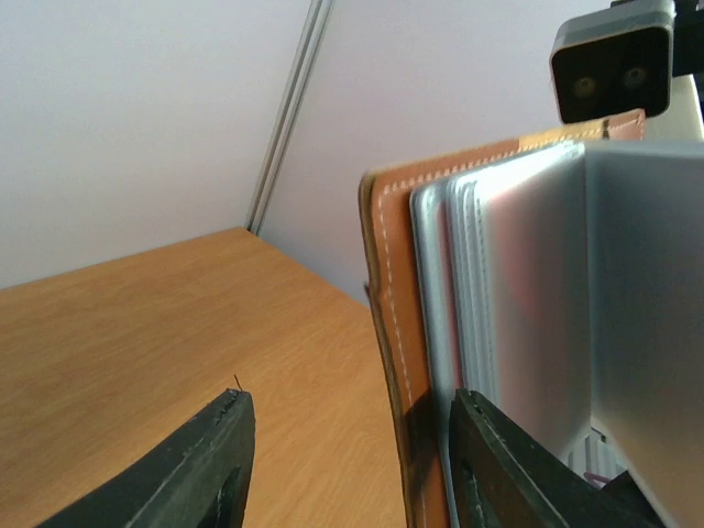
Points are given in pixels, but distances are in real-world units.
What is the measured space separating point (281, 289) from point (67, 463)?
0.431m

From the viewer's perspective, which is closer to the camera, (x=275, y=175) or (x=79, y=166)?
(x=79, y=166)

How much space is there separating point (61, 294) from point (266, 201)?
45.0 cm

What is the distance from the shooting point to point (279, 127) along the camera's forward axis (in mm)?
858

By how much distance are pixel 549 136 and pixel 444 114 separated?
662 mm

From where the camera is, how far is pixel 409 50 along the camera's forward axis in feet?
2.393

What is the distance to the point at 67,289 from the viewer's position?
58.6 centimetres

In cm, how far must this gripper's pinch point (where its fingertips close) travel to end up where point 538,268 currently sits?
5.8

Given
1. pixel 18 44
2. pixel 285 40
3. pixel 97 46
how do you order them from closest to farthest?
1. pixel 18 44
2. pixel 97 46
3. pixel 285 40

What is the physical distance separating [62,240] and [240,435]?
2.093 feet

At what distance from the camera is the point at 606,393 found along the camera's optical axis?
5.29 inches

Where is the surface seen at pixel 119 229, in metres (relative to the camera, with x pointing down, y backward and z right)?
(-0.048, -0.659, -0.353)

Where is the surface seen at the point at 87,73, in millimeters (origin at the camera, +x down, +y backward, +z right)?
(-221, -501, -307)

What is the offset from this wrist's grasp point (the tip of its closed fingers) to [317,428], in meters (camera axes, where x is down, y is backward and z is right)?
(0.177, -0.445, -0.040)

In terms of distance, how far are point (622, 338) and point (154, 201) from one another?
0.701m

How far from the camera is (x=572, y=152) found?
11.5 centimetres

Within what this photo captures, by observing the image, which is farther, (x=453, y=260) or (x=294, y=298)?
(x=294, y=298)

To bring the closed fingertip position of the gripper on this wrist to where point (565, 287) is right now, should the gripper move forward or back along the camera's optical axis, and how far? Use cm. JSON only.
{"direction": "forward", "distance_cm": 2.2}

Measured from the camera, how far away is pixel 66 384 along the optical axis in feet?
1.527

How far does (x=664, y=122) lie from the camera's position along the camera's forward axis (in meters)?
0.191

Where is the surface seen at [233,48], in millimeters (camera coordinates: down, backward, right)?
(-332, -669, -180)

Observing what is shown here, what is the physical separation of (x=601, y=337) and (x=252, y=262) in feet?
2.442

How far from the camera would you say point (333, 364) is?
2.155ft

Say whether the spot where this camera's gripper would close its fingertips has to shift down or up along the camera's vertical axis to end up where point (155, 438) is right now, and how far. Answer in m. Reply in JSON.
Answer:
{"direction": "down", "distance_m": 0.154}

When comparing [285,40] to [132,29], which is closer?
[132,29]

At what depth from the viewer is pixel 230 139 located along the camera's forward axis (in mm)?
769

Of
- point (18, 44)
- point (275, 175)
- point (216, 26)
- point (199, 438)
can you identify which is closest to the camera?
point (199, 438)
